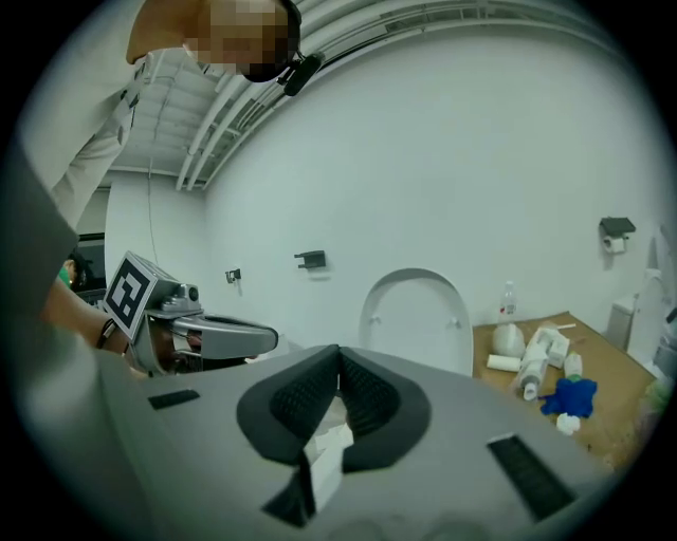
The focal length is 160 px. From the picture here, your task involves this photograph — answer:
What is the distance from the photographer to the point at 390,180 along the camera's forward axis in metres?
0.708

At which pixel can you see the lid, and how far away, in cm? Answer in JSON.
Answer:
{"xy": [415, 314], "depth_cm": 46.4}

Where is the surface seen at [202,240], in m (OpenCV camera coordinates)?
(-2.168, -0.410, 2.023)

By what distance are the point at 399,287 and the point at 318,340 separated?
2.561 ft

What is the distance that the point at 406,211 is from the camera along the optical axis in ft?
2.265

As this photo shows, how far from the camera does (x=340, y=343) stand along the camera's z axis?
95.0 cm

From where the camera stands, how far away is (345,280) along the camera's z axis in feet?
2.911

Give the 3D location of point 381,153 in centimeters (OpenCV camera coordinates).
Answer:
(21.1, -58.6, 71.2)

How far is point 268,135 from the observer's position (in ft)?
3.785

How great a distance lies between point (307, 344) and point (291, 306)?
0.310 m

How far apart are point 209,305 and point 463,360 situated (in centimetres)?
286.5

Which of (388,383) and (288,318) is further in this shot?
(288,318)

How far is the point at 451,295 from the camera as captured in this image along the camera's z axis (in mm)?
399

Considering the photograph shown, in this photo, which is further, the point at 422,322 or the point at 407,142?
the point at 407,142

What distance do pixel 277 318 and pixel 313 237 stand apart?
2.525 ft

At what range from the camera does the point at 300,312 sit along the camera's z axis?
1095 millimetres

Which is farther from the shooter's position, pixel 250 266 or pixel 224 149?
pixel 224 149

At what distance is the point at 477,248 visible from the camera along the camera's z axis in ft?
1.805
